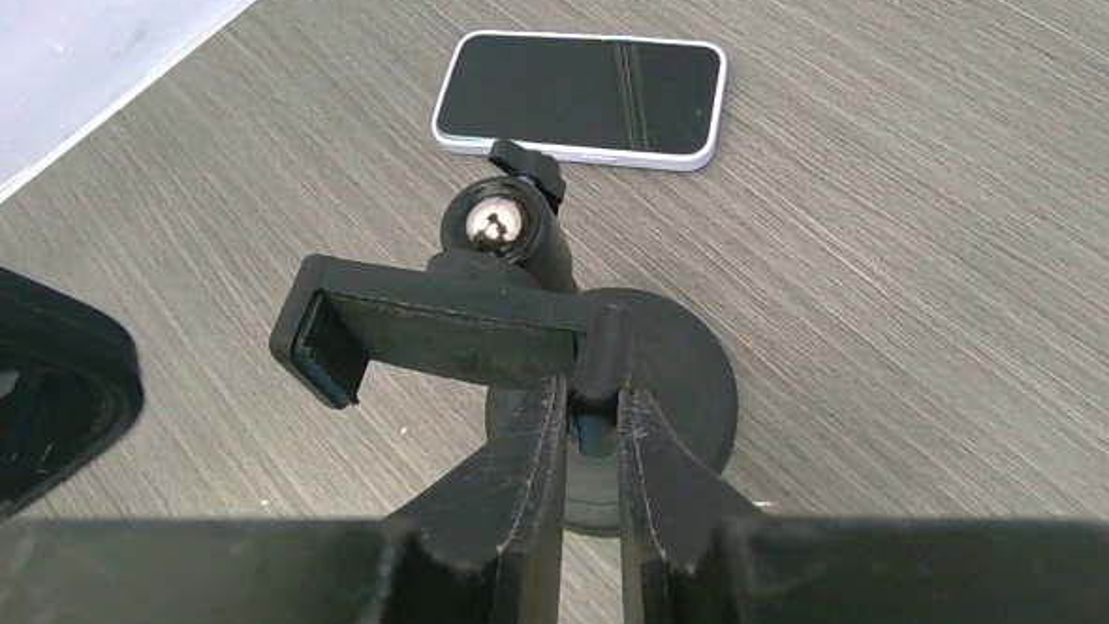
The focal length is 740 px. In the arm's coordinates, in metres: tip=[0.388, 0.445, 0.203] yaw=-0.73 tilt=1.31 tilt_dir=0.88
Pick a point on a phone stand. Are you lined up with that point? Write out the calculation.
Phone stand: pixel (681, 378)
Where the gripper would land if it went straight down: (590, 405)
Gap right in the picture ≈ 0.013 m
Gap up in the picture ≈ 0.064 m
Picture right, in the arm's axes = (cos(yaw), sin(yaw)) = (cos(-0.73), sin(-0.73)) = (0.745, -0.667)
Picture up, in the arm's axes = (-sin(yaw), cos(yaw)) = (0.667, 0.745)
Move = gap right · picture right + gap up · picture up = 0.013 · (0.745, -0.667) + 0.064 · (0.667, 0.745) = (0.052, 0.039) m
Goal = tip + move = (0.388, 0.445) + (0.052, 0.039) = (0.440, 0.484) m
Length of the move = √(0.052² + 0.039²) = 0.065 m
Lined up (within 0.02 m)? 0.065 ≥ 0.02, so no
